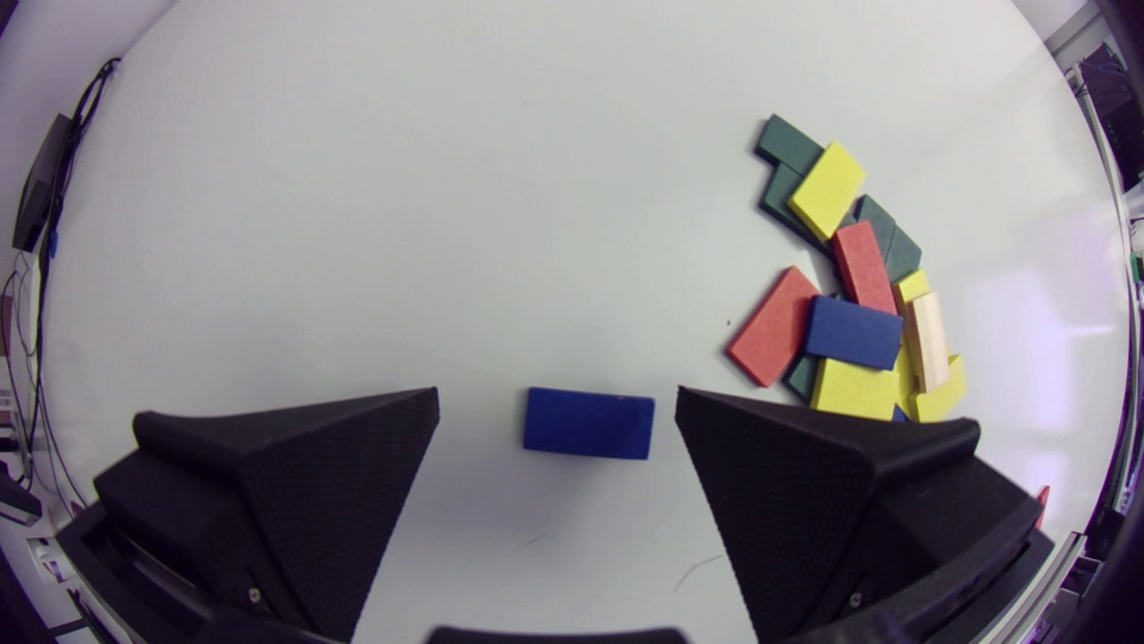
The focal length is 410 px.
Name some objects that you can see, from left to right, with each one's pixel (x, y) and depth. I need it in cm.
- blue block: [561, 421]; 13.0 cm
- red block: [769, 341]; 12.8 cm
- dark green block: [779, 142]; 13.8 cm
- dark green block: [784, 181]; 13.5 cm
- dark green block: [800, 377]; 12.5 cm
- yellow block: [827, 192]; 12.8 cm
- yellow block: [841, 387]; 11.8 cm
- blue block: [849, 332]; 11.7 cm
- red block: [861, 264]; 12.3 cm
- dark green block: [883, 224]; 13.0 cm

